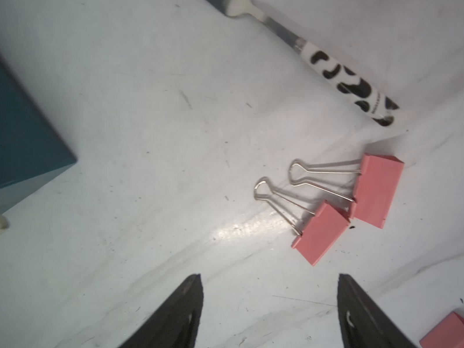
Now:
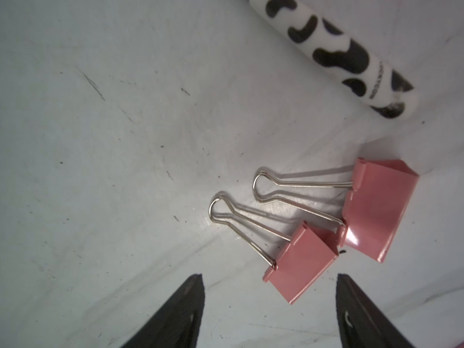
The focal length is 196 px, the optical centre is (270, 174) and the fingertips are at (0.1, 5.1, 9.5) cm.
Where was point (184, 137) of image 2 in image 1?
[243, 136]
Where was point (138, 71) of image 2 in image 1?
[219, 91]
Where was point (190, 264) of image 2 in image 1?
[231, 238]
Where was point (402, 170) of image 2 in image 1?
[394, 161]
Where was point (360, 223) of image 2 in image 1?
[366, 201]
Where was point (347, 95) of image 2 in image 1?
[357, 110]
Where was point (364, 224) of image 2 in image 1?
[369, 201]
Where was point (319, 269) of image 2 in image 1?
[336, 237]
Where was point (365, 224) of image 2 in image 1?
[370, 201]
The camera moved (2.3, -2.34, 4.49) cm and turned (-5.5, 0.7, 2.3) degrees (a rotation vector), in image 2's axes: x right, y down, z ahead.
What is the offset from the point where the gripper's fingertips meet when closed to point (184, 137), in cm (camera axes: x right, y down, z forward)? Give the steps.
In image 1: (243, 136)
Lens distortion: small
With the camera's turn undone = (243, 136) rotated by (5.5, -0.7, -2.3) degrees = (238, 117)
Parallax in x = 238 - 184 = 54 px
Pixels from centre = 238 - 270 = -32 px
Depth = (focal length × move right - pixels from centre × move ahead) / parallax = (196 × 2.3 - (-32) × 4.49) / 54 = (450.8 - (-143.68)) / 54 = 594.48 / 54 = 11.0 cm
Right of the camera ≈ -4.8 cm
Down from the camera ≈ -1.9 cm
Offset = (right, down, depth) - fingertips = (-4.8, -1.9, 11.0) - (0.1, 5.1, 9.5) = (-4.9, -7.0, 1.5) cm
Would closing now pinch that exact spot? no
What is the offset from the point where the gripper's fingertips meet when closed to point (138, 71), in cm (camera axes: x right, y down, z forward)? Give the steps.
In image 1: (219, 91)
Lens distortion: small
With the camera's turn undone = (219, 91) rotated by (5.5, -0.7, -2.3) degrees = (210, 70)
Parallax in x = 210 - 138 = 72 px
Pixels from centre = 210 - 270 = -60 px
Depth = (focal length × move right - pixels from centre × move ahead) / parallax = (196 × 2.3 - (-60) × 4.49) / 72 = (450.8 - (-269.4)) / 72 = 720.2 / 72 = 10.0 cm
Right of the camera ≈ -6.7 cm
Down from the camera ≈ -4.9 cm
Offset = (right, down, depth) - fingertips = (-6.7, -4.9, 10.0) - (0.1, 5.1, 9.5) = (-6.8, -10.0, 0.5) cm
Would closing now pinch that exact spot? no
